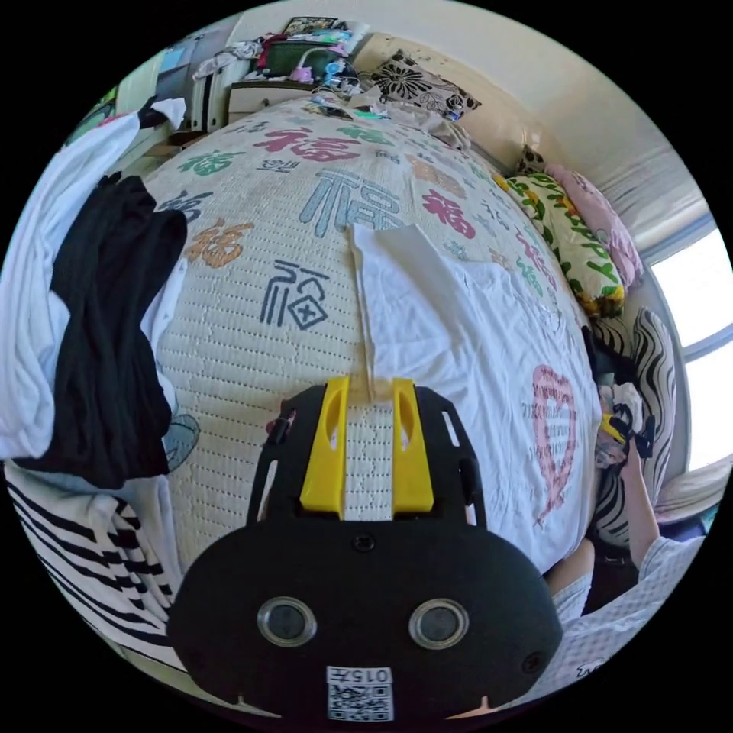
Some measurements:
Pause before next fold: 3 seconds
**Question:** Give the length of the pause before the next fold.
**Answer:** 3 seconds

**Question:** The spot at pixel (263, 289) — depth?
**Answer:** 165 millimetres

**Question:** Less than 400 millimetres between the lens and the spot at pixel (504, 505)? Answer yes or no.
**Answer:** yes

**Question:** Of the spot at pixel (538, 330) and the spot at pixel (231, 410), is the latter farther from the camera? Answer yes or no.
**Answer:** no

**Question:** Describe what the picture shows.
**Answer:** A black gripper with yellow fingers is held over a bed with a patterned cover, where a white shirt and other clothes are laid out.

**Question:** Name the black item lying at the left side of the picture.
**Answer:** It is a piece of black clothing.

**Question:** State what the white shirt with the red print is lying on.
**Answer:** On the bed

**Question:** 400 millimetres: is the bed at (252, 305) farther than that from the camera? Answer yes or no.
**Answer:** no

